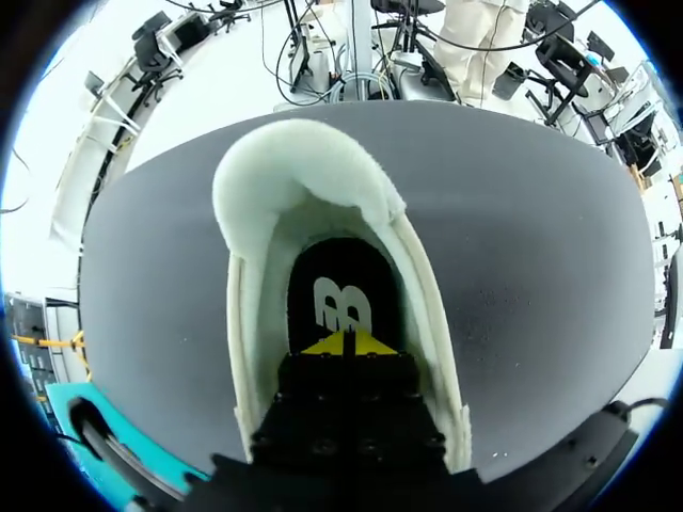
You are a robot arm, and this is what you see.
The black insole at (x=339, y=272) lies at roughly 118 millimetres from the camera.
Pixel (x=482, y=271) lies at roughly 144 millimetres from the camera.
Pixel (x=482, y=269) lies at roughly 144 millimetres from the camera.
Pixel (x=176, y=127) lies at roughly 1278 millimetres from the camera.
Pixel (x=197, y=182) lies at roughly 182 millimetres from the camera.
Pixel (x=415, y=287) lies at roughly 66 millimetres from the camera.
